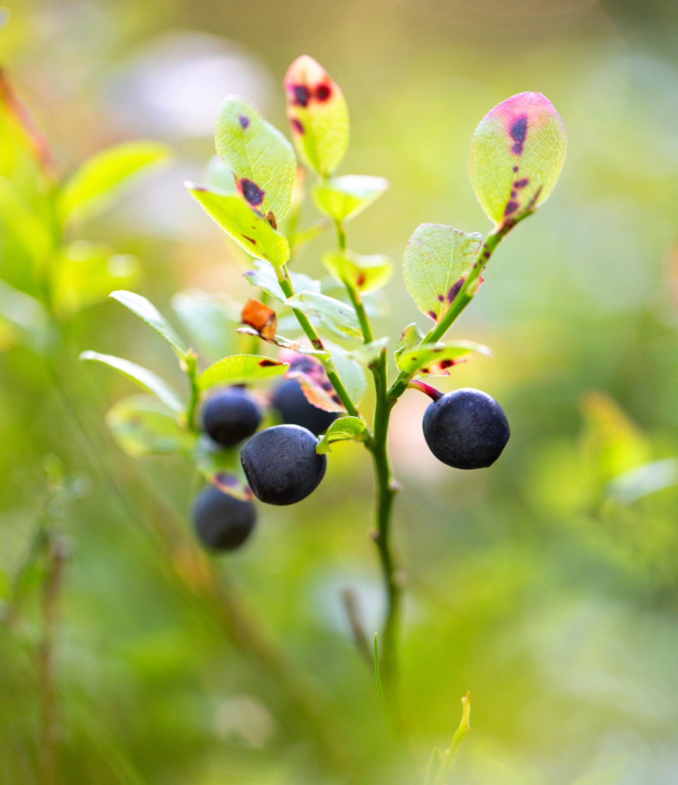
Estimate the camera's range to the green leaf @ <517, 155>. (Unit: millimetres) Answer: 88 mm
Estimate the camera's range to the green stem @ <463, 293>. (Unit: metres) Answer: 0.087 m
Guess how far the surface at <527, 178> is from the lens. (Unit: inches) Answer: 3.5 in
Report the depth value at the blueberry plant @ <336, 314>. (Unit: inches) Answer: 3.5 in
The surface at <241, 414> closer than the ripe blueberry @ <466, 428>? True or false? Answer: False
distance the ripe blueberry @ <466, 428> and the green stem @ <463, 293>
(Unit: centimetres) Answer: 1.3 cm
